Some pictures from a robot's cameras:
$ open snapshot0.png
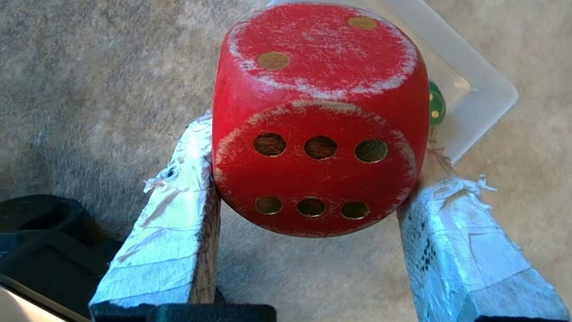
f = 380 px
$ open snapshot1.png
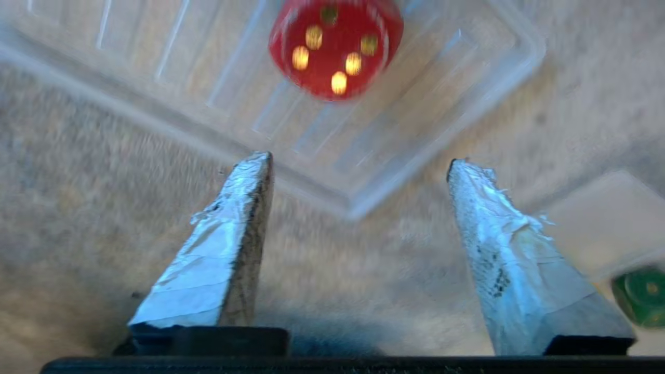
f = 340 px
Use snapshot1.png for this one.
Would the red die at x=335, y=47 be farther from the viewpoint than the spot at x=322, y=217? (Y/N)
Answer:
N
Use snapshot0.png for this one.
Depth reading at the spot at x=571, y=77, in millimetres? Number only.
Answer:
473
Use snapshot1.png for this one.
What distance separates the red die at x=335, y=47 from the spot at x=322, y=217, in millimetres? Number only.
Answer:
181
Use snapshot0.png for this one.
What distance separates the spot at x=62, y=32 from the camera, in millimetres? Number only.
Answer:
448
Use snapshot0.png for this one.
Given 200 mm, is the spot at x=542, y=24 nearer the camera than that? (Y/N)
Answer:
N
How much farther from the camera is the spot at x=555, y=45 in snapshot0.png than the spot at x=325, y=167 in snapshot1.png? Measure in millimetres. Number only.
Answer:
206
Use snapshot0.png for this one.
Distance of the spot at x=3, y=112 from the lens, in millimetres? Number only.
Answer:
476
